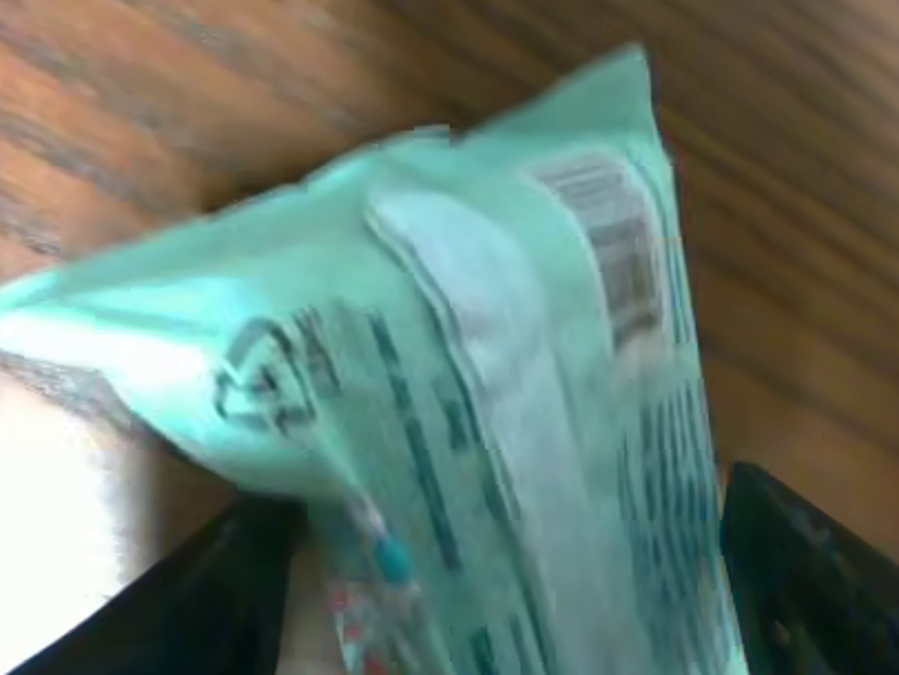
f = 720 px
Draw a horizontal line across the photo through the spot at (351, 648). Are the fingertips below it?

no

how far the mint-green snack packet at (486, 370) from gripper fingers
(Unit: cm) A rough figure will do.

4 centimeters

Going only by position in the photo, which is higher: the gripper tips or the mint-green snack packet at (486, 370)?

the mint-green snack packet at (486, 370)

